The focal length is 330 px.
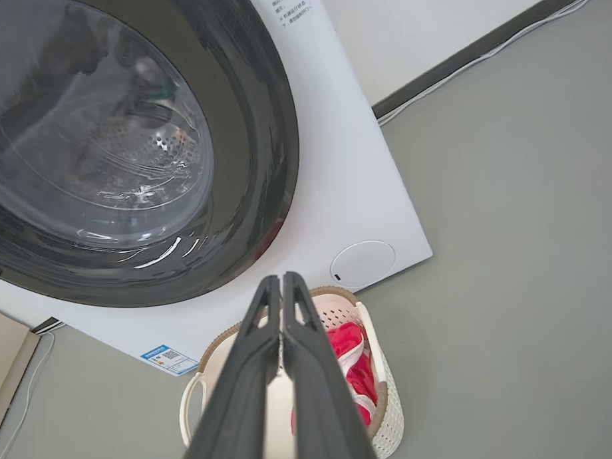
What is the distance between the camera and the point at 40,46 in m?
0.30

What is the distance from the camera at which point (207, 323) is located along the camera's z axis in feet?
1.92

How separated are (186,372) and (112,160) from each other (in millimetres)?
511

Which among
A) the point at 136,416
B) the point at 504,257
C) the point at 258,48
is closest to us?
the point at 258,48

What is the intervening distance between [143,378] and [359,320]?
608mm

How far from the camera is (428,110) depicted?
2.644 feet

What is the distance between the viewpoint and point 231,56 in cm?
29.5

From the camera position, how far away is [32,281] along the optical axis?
1.382ft

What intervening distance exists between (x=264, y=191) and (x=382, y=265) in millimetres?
264

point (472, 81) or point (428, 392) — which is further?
point (472, 81)

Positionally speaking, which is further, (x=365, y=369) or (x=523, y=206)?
(x=523, y=206)

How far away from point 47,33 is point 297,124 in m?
0.26

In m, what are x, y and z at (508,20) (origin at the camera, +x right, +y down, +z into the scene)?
(0.470, -0.485, 0.779)

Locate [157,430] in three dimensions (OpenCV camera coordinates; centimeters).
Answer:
(-31.1, 42.5, 65.2)

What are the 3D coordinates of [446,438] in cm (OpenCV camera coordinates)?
(17.4, 26.0, 41.3)

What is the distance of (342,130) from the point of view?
39.4cm

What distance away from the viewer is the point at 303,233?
1.591 ft

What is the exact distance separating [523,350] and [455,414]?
11.8 centimetres

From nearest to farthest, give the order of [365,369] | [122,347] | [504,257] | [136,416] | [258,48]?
[258,48] → [365,369] → [504,257] → [122,347] → [136,416]

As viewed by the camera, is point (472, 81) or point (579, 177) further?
point (472, 81)

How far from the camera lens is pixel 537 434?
14.68 inches

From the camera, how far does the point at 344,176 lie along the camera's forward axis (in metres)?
0.43

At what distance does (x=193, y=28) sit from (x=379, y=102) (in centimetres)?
66.2
